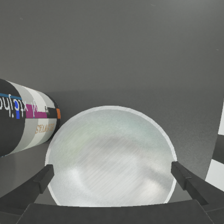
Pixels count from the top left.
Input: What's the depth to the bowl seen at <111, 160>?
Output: It's roughly 6.7 inches from the lens.
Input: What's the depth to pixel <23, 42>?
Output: It's roughly 7.2 inches from the lens.
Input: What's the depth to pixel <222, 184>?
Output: It's roughly 36.6 inches from the lens.
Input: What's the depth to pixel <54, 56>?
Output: It's roughly 7.1 inches from the lens.
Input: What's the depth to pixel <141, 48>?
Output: It's roughly 7.0 inches from the lens.
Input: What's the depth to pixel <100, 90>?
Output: It's roughly 7.0 inches from the lens.
